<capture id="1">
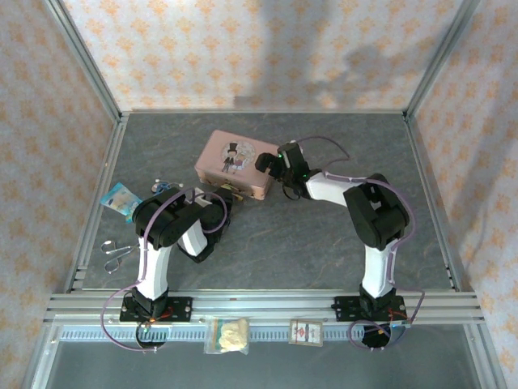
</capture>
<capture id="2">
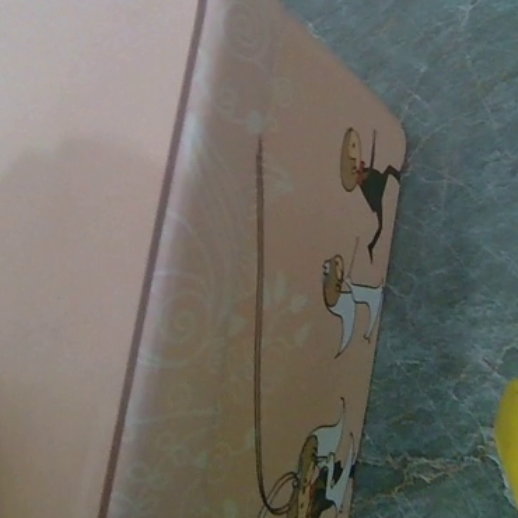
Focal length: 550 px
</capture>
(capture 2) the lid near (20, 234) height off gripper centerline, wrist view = up 1.1 inches
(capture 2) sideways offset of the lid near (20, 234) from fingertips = left 1.3 inches
